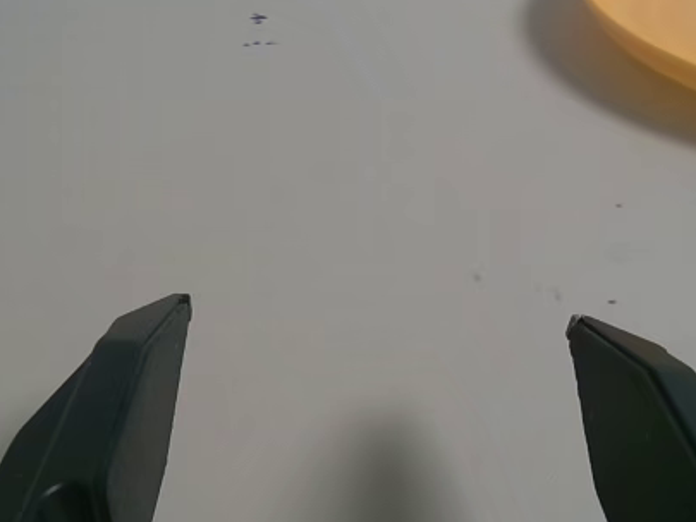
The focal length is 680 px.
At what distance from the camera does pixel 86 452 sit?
8.0 centimetres

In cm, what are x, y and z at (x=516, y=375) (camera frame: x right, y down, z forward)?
(4.4, 3.0, 17.9)

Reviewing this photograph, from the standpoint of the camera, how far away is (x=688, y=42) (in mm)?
282

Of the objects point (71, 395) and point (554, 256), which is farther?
point (554, 256)

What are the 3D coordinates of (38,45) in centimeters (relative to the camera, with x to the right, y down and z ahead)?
(-14.9, -10.4, 32.5)

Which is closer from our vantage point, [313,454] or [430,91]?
[313,454]

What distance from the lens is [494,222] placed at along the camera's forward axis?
0.715 feet

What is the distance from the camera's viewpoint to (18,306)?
0.670 ft

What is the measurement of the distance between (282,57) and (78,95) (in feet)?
0.292

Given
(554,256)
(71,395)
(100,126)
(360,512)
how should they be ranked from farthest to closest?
(100,126)
(554,256)
(360,512)
(71,395)

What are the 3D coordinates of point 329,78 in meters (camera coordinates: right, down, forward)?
(-0.008, -0.075, 0.284)

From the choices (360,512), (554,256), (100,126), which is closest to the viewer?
(360,512)

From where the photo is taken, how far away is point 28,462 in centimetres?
7.8

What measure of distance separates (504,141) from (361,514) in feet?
0.477

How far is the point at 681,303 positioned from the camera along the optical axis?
0.190 metres

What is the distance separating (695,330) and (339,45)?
7.48 inches

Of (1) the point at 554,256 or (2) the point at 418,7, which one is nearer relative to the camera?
(1) the point at 554,256

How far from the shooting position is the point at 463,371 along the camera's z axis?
0.593 ft

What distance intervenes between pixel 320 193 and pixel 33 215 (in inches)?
3.97

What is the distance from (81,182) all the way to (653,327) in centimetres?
19.6

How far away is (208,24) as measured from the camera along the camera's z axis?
0.325 meters

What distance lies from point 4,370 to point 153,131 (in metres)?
0.117

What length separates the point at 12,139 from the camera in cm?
26.9
